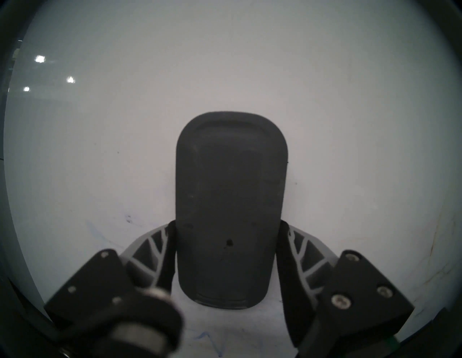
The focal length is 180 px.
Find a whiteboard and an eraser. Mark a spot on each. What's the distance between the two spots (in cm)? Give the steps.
Whiteboard: pixel (350, 125), depth ~ 9.9 cm
Eraser: pixel (231, 207), depth ~ 9.1 cm
Gap across the image ~ 8.7 cm
Depth gap = 9.9 - 9.1 = 0.8 cm
Straight-line distance = sqrt(gap across the image**2 + depth gap**2) = sqrt(8.7**2 + 0.8**2) = 8.7 cm
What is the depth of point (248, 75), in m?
0.100
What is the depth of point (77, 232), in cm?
13.7
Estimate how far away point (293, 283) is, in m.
0.071
